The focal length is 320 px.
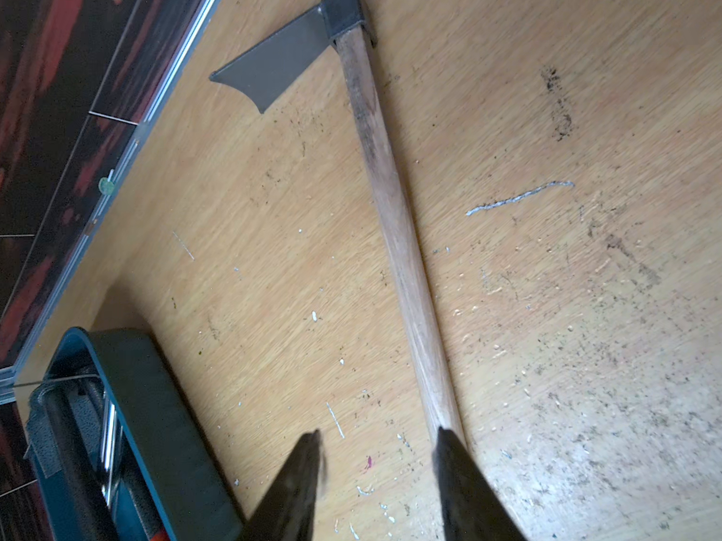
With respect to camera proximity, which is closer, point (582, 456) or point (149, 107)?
point (582, 456)

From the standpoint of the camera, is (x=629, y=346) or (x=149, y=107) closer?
(x=629, y=346)

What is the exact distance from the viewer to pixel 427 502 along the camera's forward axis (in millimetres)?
244

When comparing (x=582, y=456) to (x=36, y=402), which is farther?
(x=36, y=402)

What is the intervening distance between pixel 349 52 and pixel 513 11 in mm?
111

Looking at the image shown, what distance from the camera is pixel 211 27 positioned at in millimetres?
345

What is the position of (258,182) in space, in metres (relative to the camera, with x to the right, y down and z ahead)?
(-0.101, -0.082, 0.319)

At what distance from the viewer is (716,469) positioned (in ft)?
0.541

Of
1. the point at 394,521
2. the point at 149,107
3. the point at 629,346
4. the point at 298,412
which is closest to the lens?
the point at 629,346

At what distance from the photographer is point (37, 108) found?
0.363m

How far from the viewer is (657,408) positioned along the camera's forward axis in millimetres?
175

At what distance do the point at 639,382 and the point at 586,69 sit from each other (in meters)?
0.173

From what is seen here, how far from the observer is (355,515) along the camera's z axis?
276mm

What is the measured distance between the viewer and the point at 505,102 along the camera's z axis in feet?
0.679

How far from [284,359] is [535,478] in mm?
219

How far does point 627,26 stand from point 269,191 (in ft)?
0.922

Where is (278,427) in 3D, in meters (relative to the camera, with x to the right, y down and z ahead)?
(-0.080, 0.144, 0.318)

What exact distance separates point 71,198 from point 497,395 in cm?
60.0

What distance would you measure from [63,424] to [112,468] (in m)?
0.075

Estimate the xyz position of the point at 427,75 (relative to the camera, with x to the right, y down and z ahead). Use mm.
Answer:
(49, -133, 231)

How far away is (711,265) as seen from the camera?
6.38 inches

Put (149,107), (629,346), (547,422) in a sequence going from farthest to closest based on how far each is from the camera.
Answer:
(149,107), (547,422), (629,346)

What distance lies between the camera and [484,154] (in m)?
0.215
